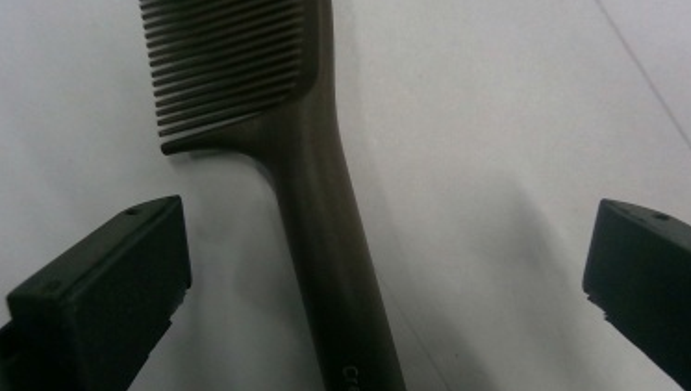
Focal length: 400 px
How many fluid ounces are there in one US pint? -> There are 16 US fluid ounces in one US pint.
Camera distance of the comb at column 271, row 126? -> The comb at column 271, row 126 sits 3.9 inches from the camera.
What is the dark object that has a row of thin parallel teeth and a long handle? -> It is a comb.
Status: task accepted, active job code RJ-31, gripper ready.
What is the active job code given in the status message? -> The active job code is RJ-31.
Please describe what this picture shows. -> The picture shows a dark comb with a thick handle lying on a pale surface, with the dark jaws of a gripper visible on either side.
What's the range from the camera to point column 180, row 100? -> Along the camera's viewing axis, point column 180, row 100 is 4.1 inches out.
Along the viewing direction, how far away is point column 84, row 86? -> The camera is separated from point column 84, row 86 by 4.3 inches.
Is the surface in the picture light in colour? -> Yes, it is light.
